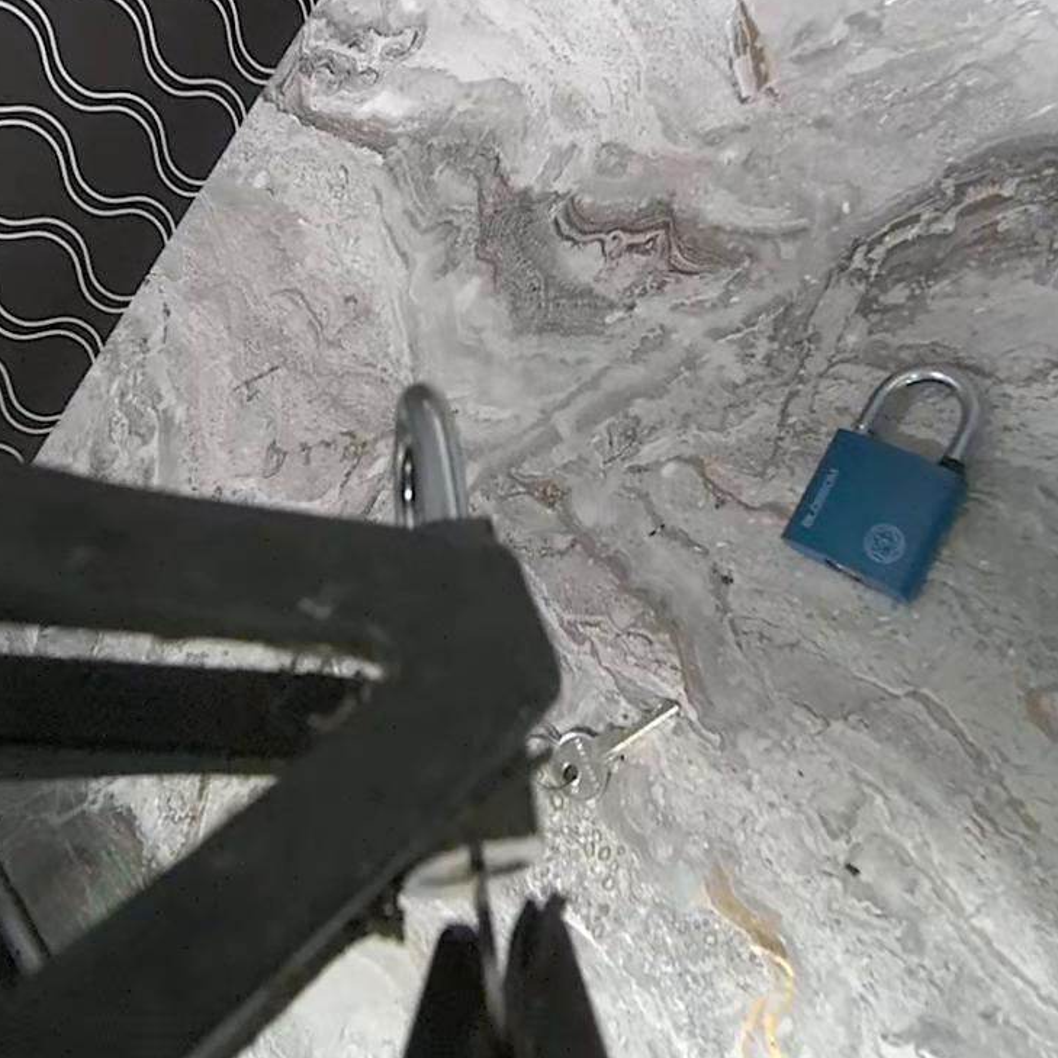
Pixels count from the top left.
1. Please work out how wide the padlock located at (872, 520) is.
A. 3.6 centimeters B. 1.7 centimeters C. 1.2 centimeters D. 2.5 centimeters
A
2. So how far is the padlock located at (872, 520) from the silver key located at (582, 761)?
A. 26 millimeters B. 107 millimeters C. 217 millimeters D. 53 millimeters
B
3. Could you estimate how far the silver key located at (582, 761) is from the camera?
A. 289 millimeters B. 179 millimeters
A
